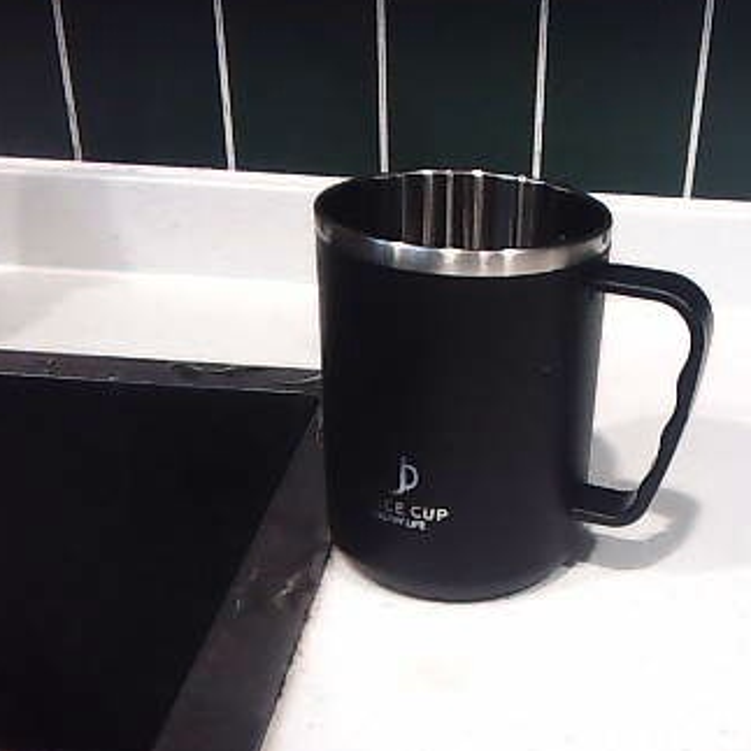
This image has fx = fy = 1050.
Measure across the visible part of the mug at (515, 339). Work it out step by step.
Physical span ≈ 12.8 cm
Endpoints: (509, 177), (525, 586)
Span in the image = √((525 − 509)² + (586 − 177)²) = 409 px
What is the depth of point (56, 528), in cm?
45.8
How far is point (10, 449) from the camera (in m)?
0.442
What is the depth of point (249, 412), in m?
0.430
